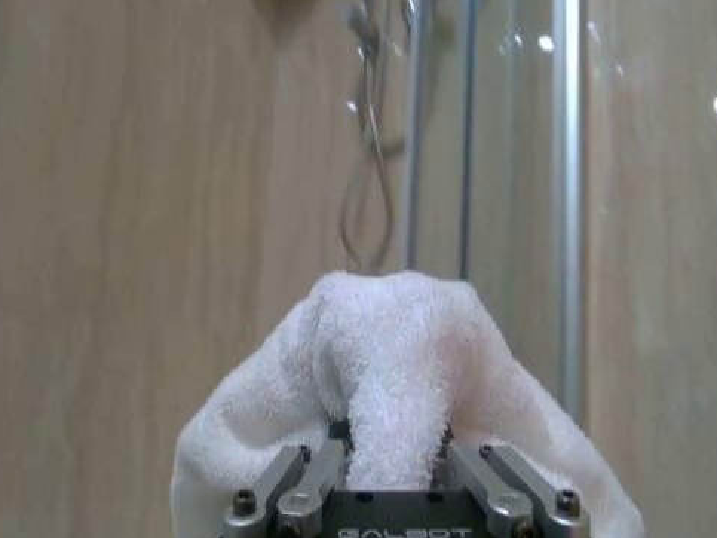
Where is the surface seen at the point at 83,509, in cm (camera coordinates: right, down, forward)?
(-53.0, 34.7, 92.2)

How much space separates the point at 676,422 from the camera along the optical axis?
0.665 m

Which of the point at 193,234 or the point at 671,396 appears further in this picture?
the point at 193,234

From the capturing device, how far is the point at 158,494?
3.354ft

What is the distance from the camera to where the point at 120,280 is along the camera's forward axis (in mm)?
989

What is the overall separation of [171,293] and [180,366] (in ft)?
0.404

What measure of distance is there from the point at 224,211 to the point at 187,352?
0.875 ft

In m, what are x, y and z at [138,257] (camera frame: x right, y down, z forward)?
(-0.463, -0.018, 1.016)

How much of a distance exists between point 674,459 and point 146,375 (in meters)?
0.962

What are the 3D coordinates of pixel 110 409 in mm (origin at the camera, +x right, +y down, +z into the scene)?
(-499, 212, 965)

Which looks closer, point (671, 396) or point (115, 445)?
point (671, 396)

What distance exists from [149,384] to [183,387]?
77mm

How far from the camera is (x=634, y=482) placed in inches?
26.76

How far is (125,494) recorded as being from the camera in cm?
97.7

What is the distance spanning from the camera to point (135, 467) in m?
0.993

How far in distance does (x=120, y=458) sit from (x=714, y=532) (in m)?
1.019

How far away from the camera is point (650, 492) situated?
672mm

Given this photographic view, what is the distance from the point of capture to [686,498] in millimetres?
646

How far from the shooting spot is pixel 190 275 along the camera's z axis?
3.600 ft

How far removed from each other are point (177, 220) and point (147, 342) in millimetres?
211
